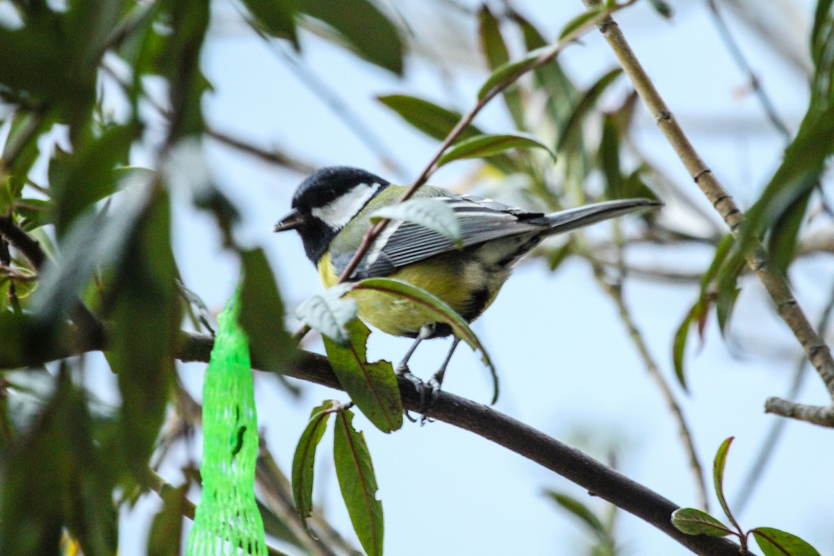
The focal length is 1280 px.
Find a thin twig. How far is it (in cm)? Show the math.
Pixel: (658, 381)
Edge pixels: (591, 259), (708, 509)
Size in the image = sqrt((708 - 591)^2 + (509 - 259)^2) = 276 px
Physical size: about 10.0 cm
Distance from the camera = focal length * physical size / size in the image = 1280 * 10.0 / 276 = 46.4 cm
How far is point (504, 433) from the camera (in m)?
0.343
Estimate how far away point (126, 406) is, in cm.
26.0
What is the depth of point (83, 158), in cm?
25.2
